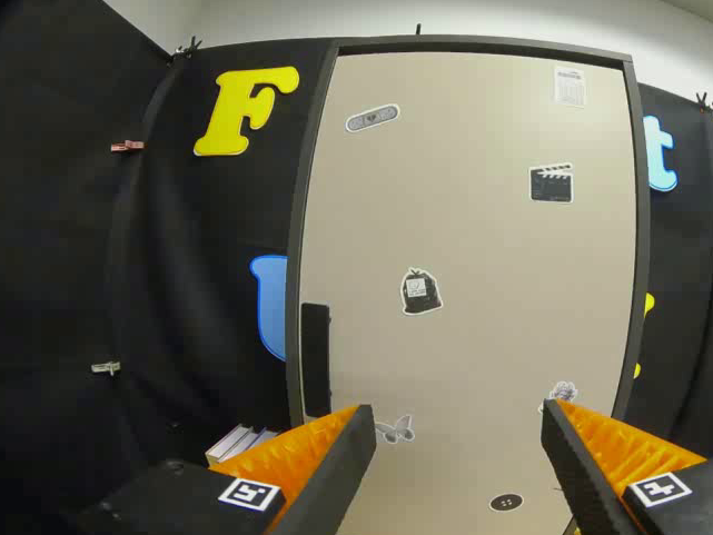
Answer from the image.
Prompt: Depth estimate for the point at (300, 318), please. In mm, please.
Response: 423 millimeters

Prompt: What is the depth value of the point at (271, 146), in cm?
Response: 89.6 centimeters

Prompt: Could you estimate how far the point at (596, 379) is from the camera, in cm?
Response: 32.4 centimeters

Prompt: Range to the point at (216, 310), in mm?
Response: 890 millimeters

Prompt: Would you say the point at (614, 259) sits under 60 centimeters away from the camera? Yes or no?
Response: Yes

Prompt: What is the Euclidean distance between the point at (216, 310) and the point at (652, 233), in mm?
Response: 1153 millimeters

